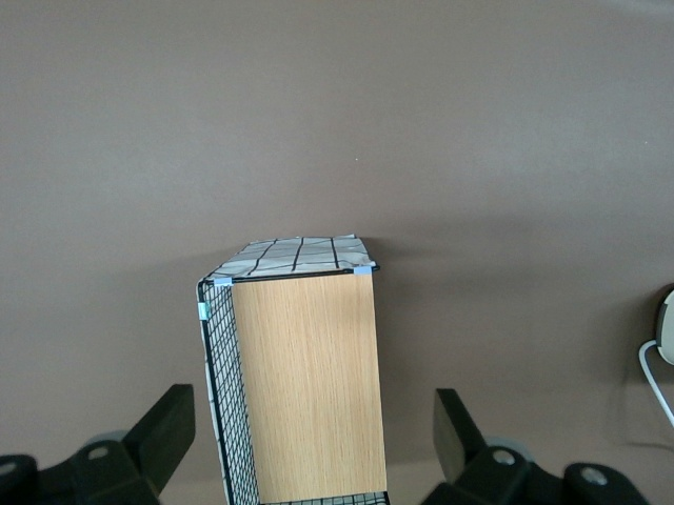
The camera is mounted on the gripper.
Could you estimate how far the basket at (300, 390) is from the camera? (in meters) approx. 0.42 meters
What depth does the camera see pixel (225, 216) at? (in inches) approx. 22 inches
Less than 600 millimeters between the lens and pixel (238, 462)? yes
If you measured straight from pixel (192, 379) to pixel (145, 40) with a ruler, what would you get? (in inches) approx. 18 inches
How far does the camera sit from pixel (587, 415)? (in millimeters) approx. 620 millimeters
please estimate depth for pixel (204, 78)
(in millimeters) approx. 534 millimeters
